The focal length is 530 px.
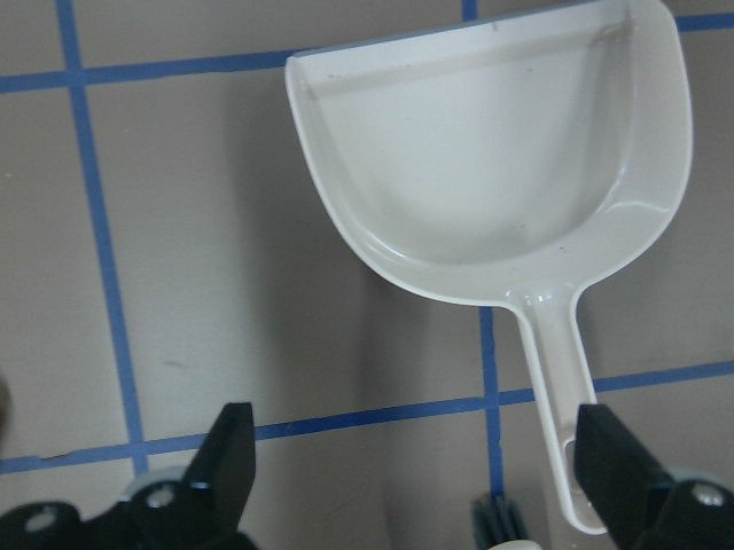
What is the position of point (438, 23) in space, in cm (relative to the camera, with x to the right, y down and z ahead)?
(4.1, -15.5, 32.9)

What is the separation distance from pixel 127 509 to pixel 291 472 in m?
0.270

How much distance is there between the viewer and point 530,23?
0.326m

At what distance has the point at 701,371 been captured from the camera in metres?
0.368

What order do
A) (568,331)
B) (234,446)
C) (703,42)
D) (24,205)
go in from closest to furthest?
(234,446), (568,331), (24,205), (703,42)

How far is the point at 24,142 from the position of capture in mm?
311

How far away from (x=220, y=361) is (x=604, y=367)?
25.6cm

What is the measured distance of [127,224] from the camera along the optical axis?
1.054 ft

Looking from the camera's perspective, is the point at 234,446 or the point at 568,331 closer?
the point at 234,446

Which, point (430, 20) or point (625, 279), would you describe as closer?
point (430, 20)

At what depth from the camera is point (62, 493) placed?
1.097ft

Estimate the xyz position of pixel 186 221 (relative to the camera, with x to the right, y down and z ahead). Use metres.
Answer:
(-0.113, -0.032, 0.324)

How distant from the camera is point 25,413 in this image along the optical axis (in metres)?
0.327

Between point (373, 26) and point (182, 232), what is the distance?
0.172 metres

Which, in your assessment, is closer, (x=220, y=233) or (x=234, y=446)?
(x=234, y=446)

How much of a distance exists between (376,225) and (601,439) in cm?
22.5

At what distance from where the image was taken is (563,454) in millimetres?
280

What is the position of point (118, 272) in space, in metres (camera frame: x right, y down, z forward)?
(-0.155, -0.001, 0.324)

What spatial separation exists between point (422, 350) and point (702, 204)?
214 mm

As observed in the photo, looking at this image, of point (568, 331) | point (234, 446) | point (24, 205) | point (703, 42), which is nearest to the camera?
point (234, 446)

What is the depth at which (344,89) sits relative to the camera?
0.319 metres

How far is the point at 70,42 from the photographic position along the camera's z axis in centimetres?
31.2

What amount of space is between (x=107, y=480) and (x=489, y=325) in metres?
0.264
